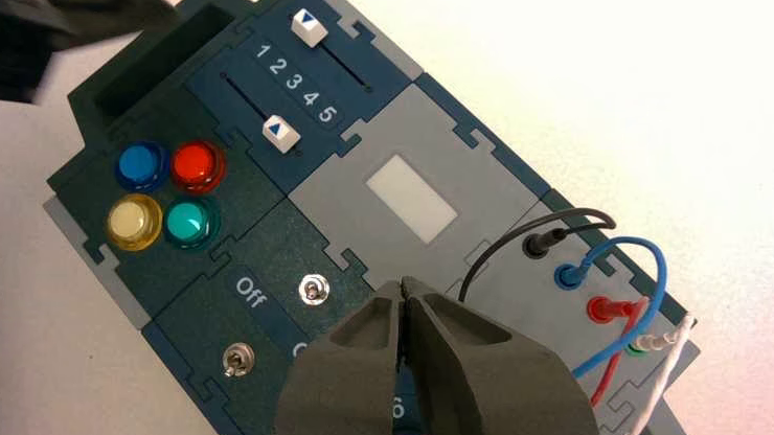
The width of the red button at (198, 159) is 2.8cm.
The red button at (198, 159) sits 25.0cm from the camera.
